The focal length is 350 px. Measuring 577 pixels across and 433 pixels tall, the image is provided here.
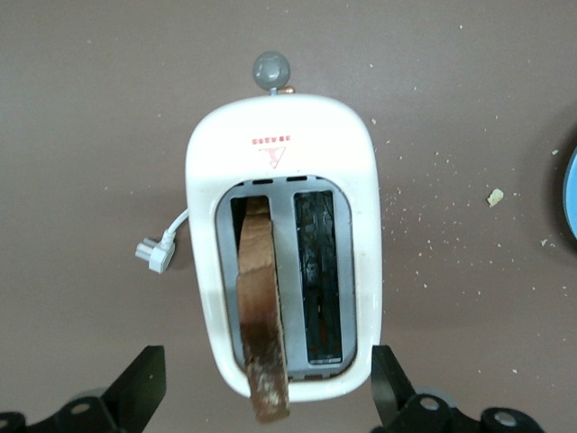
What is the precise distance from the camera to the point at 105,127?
0.373 m

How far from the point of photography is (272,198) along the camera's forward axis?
0.749 feet

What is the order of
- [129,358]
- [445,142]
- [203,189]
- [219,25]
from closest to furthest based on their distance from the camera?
[203,189]
[219,25]
[445,142]
[129,358]

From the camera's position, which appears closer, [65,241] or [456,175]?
[456,175]

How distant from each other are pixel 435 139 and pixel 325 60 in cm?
14.1

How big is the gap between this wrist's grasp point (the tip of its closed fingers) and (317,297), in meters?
0.090

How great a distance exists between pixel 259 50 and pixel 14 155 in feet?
0.960

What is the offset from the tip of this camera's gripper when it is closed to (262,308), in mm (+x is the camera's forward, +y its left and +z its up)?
(4, 4, 20)

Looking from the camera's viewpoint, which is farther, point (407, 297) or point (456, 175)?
point (407, 297)

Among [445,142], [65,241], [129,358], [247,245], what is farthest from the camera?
[129,358]

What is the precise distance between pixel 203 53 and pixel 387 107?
0.647 feet

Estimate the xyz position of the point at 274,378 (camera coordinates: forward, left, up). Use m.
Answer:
(0.172, 0.008, -0.078)

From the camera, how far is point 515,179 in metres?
0.377

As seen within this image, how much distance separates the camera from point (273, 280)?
0.588 ft

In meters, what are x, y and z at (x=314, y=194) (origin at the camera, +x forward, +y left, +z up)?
(0.231, -0.015, 0.017)

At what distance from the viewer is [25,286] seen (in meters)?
0.422

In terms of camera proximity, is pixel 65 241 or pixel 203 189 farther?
pixel 65 241

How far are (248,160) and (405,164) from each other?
0.220 meters

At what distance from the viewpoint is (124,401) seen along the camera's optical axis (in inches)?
4.55

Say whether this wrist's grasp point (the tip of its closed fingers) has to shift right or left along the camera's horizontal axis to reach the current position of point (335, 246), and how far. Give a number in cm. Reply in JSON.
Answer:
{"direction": "right", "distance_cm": 4.0}

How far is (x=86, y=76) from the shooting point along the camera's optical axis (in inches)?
14.24

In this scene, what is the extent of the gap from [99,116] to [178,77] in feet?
0.319

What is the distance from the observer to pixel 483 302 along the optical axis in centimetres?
41.3

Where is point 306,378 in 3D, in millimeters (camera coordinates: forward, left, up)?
(260, -11, -118)

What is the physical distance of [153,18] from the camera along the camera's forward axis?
34.7 centimetres

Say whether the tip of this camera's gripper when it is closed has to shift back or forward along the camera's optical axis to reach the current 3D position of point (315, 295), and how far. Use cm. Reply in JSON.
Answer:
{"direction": "forward", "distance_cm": 8.4}

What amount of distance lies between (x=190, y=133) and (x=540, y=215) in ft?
1.297
